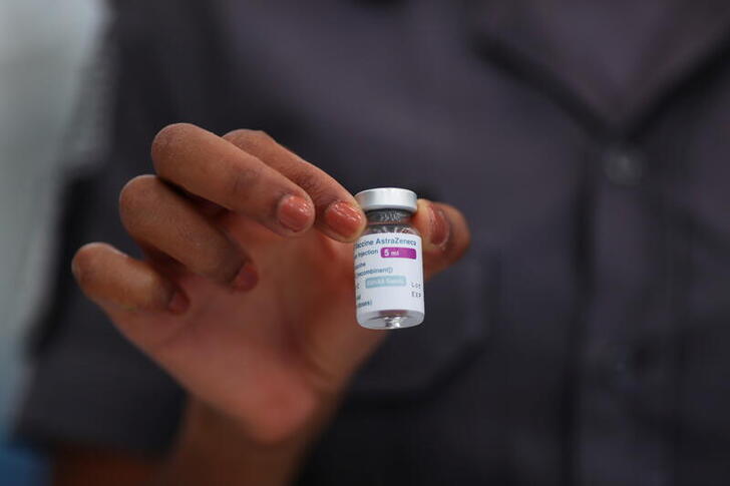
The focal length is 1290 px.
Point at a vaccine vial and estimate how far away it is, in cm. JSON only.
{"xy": [388, 262], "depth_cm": 41.9}
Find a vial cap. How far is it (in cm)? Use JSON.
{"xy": [387, 199], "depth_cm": 43.2}
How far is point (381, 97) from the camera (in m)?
0.64
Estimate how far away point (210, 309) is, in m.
0.50
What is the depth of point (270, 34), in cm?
64.4
